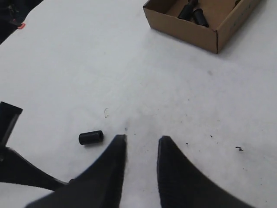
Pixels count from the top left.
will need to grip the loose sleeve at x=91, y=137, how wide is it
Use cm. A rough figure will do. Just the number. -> 2
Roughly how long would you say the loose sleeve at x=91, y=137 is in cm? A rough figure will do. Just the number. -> 4
